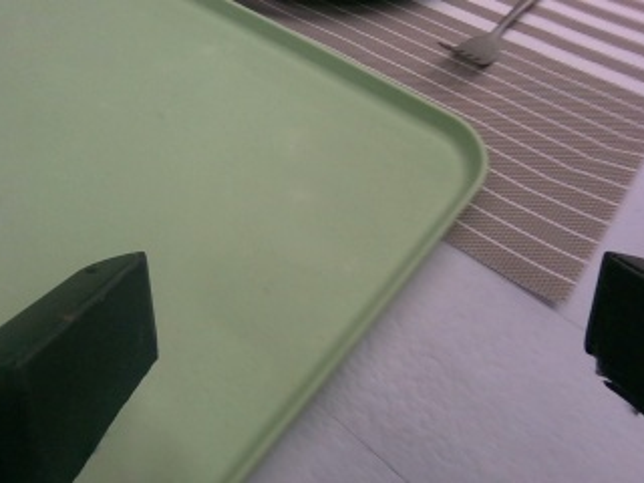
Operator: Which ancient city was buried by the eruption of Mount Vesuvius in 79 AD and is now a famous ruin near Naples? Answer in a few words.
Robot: Pompeii
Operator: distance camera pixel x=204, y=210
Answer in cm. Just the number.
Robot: 21.5
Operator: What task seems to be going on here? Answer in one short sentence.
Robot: The gripper seems to be handling things on a table set for a meal, though it isn't holding anything clearly.
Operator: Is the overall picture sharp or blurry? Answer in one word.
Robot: Blurry
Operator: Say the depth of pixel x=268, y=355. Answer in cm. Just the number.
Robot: 17.8
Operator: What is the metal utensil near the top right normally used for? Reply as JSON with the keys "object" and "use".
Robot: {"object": "fork", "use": "picking up and eating food"}
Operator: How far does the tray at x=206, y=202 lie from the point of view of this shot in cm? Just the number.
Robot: 21.8
